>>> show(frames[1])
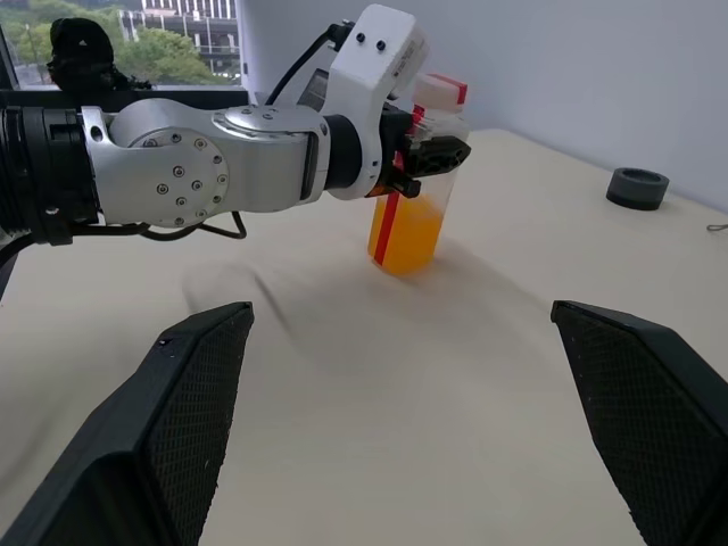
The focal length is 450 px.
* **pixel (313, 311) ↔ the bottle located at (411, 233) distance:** 10.7 cm
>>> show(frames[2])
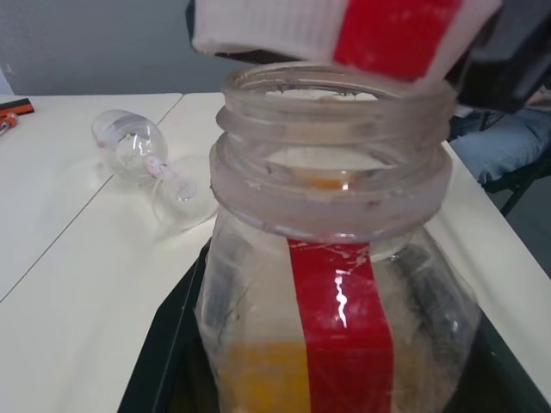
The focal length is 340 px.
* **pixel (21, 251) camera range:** 28.9 cm
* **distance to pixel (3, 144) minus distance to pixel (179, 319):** 39.0 cm
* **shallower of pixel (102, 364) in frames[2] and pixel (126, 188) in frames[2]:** Pixel (102, 364) in frames[2]
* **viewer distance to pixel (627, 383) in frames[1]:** 7.6 cm
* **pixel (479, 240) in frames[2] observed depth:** 28.7 cm
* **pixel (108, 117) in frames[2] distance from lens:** 34.5 cm
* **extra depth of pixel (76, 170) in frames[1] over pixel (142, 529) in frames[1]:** 15.5 cm
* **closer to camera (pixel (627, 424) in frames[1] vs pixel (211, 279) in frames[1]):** Pixel (627, 424) in frames[1]
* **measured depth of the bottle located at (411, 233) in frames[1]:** 38.2 cm
